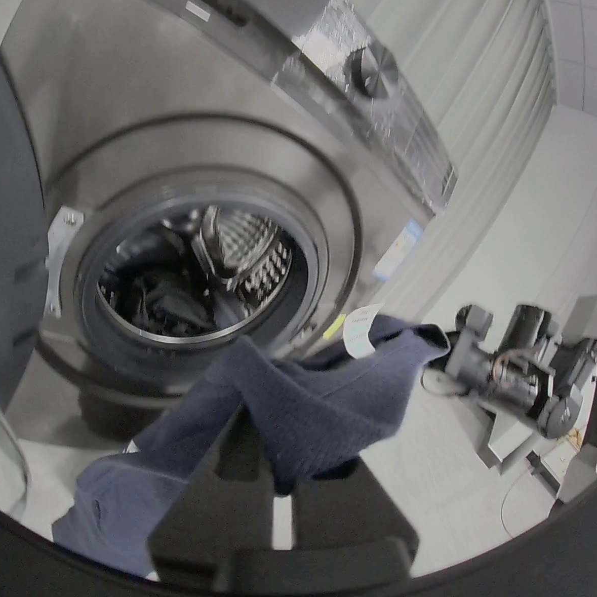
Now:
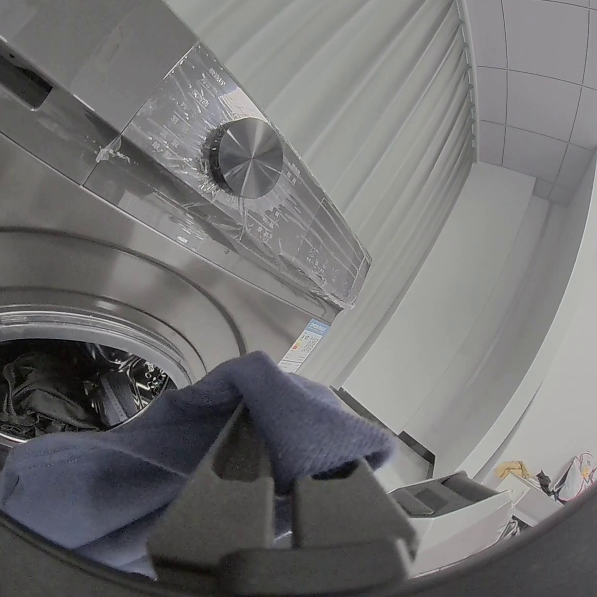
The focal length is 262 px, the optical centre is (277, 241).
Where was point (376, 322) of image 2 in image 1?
[451, 267]
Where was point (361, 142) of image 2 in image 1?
[438, 77]
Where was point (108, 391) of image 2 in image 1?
[221, 300]
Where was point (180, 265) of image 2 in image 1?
[328, 151]
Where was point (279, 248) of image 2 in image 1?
[394, 145]
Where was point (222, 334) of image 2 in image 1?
[345, 220]
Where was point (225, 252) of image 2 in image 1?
[358, 144]
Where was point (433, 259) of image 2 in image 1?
[512, 205]
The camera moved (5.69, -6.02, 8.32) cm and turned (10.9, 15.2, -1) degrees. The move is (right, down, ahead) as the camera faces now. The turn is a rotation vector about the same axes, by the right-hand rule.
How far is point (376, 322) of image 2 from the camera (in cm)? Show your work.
Same point in image 1: (451, 267)
Lens distortion: too large to triangulate
Depth by eye ≈ 225.1 cm
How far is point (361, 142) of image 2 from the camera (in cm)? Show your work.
Same point in image 1: (438, 77)
Lens distortion: too large to triangulate
Depth by eye ≈ 111.5 cm
